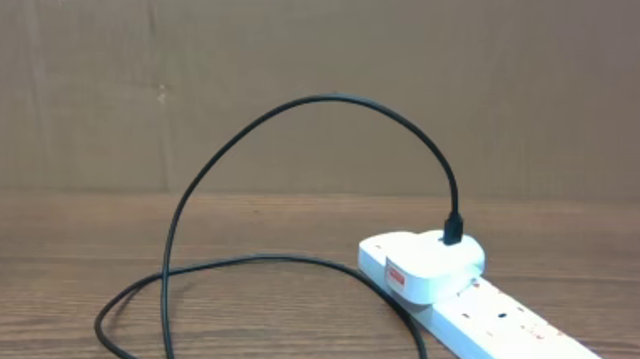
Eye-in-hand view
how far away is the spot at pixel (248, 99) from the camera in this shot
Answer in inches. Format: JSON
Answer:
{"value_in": 23.5}
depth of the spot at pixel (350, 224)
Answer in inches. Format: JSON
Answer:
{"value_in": 22.0}
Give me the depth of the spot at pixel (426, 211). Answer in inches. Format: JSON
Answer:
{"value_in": 23.3}
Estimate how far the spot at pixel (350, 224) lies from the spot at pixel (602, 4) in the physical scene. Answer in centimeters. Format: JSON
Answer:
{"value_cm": 32.0}
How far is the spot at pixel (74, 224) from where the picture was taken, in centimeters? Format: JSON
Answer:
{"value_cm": 54.5}
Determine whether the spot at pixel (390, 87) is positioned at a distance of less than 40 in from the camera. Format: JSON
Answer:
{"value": true}
